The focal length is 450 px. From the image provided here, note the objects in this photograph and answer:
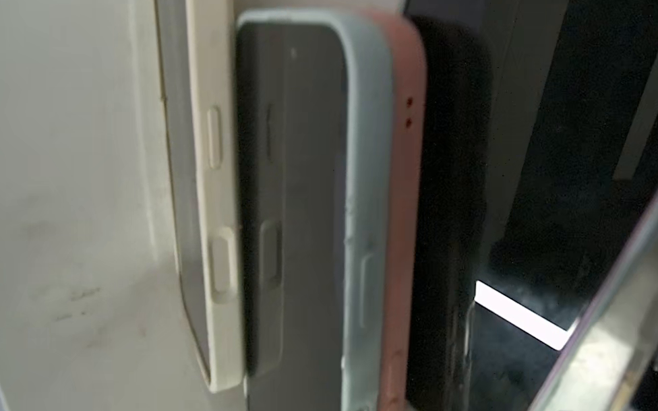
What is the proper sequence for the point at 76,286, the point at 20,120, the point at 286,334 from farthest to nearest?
the point at 76,286, the point at 20,120, the point at 286,334

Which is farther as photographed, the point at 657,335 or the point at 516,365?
the point at 516,365

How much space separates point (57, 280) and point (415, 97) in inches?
7.21

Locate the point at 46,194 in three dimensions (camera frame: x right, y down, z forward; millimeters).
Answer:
(-109, -5, 204)

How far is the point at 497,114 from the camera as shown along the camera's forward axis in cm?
10.0

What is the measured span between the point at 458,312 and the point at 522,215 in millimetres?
34

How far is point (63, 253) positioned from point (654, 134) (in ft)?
0.72

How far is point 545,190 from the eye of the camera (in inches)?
3.75

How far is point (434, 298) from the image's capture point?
126mm

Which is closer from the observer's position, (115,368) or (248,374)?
(248,374)

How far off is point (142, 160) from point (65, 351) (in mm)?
81

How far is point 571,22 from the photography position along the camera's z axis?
0.09 m

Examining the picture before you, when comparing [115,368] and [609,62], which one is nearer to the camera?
[609,62]

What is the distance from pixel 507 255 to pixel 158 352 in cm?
17.6

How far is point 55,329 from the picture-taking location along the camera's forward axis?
216 mm

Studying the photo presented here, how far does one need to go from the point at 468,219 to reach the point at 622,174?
38mm

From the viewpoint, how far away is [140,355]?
225mm

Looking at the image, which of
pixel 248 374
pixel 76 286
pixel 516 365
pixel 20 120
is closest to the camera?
pixel 516 365

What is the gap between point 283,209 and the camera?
12.3 cm

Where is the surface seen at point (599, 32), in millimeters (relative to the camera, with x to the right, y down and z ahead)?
(54, -32, 81)

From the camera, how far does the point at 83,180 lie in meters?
0.21

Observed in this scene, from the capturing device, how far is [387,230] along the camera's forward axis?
100mm

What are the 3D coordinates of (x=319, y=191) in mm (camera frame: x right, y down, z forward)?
(-1, -3, 106)
